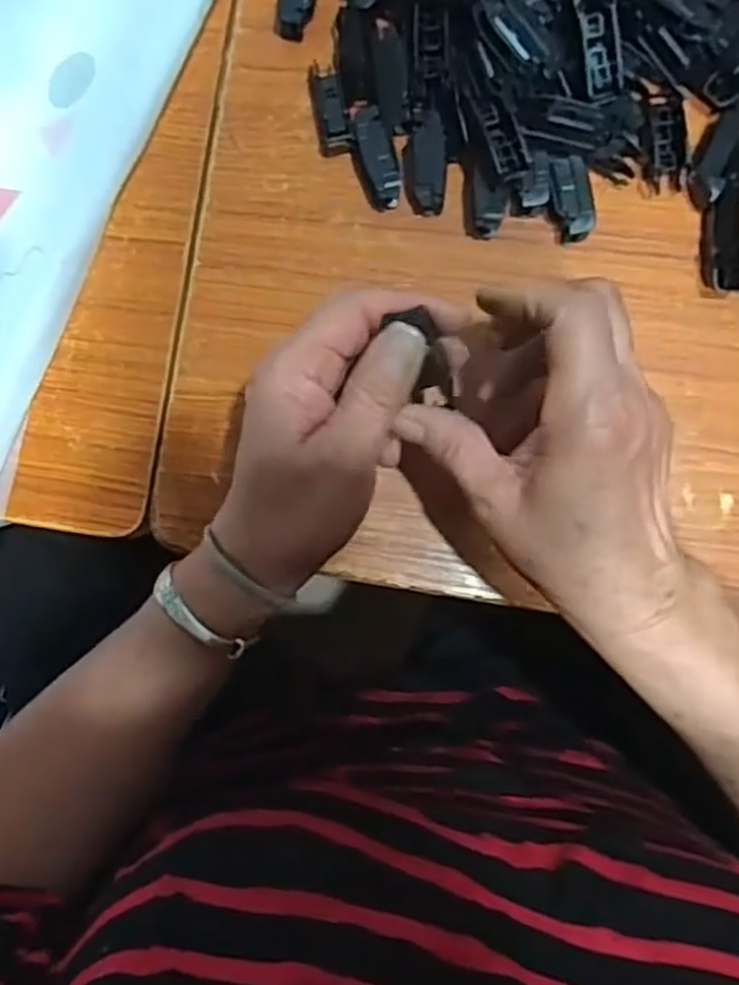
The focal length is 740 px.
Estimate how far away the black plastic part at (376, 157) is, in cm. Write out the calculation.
Endpoints: (362, 105), (390, 209)
True size ≈ 5.6 cm
Apparent size = √((390 − 362)² + (209 − 105)²) = 108 px
Depth = focal length × true size / apparent size = 740 × 5.6 / 108 = 38.4 cm
